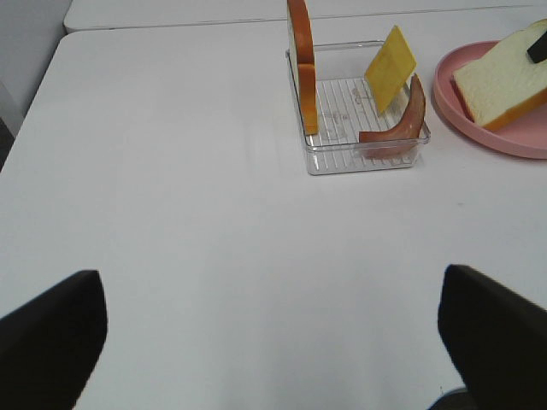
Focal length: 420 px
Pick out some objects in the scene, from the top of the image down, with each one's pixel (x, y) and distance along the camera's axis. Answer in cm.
1. yellow cheese slice: [386, 74]; 53.2 cm
2. pink plate: [526, 136]; 50.3 cm

